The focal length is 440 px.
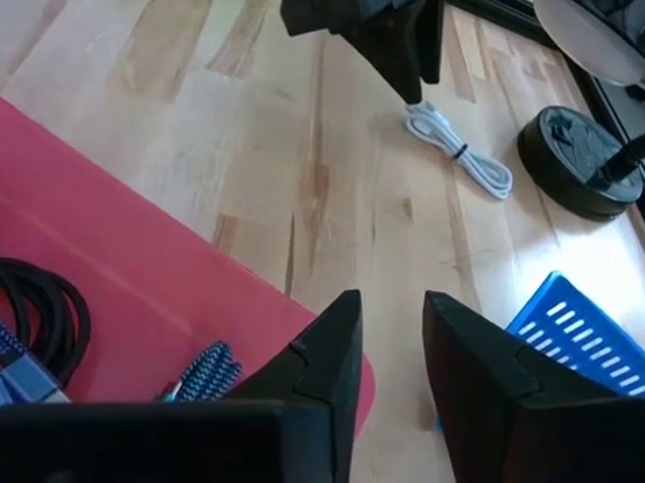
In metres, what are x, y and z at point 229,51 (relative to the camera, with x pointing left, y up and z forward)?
(0.073, 0.150, 0.350)

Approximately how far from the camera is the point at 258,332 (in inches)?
7.49

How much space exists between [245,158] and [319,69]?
134 millimetres

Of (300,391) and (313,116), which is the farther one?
(313,116)

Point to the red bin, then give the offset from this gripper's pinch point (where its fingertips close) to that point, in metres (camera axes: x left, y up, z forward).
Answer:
(94, 228), offset (0.123, 0.023, 0.100)

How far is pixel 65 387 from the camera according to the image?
0.18 metres

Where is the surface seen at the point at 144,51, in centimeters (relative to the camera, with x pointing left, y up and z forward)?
(12.5, 13.5, 31.8)

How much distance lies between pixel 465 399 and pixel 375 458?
0.526 feet

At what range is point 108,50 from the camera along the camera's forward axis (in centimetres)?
30.7

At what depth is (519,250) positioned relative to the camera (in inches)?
13.07

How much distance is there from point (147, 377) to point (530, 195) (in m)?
0.33

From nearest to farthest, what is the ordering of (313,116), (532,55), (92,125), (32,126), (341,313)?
(341,313)
(32,126)
(92,125)
(313,116)
(532,55)

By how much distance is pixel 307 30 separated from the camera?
0.779 feet

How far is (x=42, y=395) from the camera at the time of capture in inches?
5.96

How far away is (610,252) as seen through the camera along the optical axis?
370mm

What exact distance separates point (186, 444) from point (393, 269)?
25.2 cm

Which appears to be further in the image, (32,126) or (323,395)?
(32,126)

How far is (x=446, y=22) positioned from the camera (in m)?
0.52
